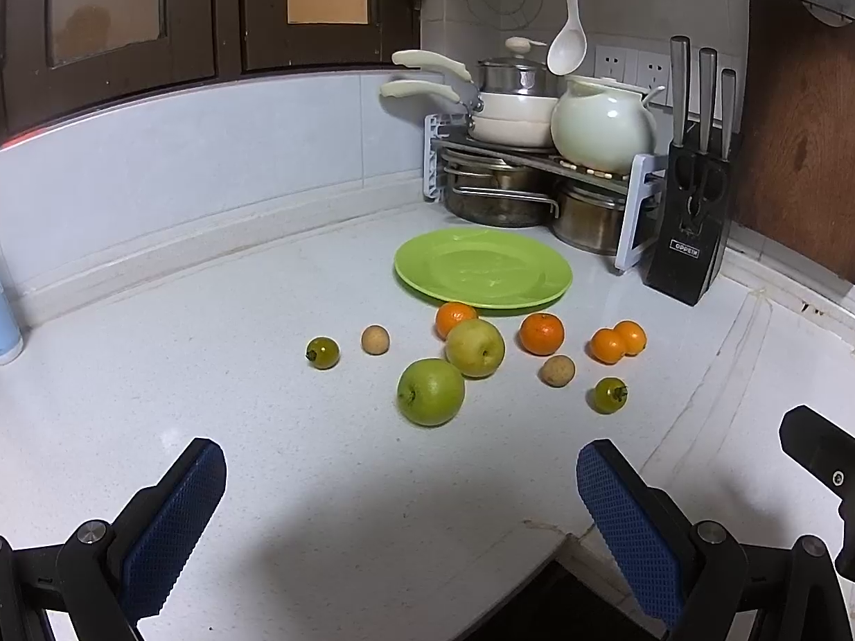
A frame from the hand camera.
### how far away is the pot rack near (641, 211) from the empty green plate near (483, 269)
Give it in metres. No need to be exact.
Just about 0.24 metres.

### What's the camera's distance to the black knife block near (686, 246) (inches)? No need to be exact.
Its depth is about 18 inches.

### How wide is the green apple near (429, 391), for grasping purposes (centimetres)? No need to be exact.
About 5 centimetres.

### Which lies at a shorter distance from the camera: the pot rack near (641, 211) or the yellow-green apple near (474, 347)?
The yellow-green apple is closer to the camera.

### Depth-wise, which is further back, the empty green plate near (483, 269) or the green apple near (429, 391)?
The empty green plate sits farther back.

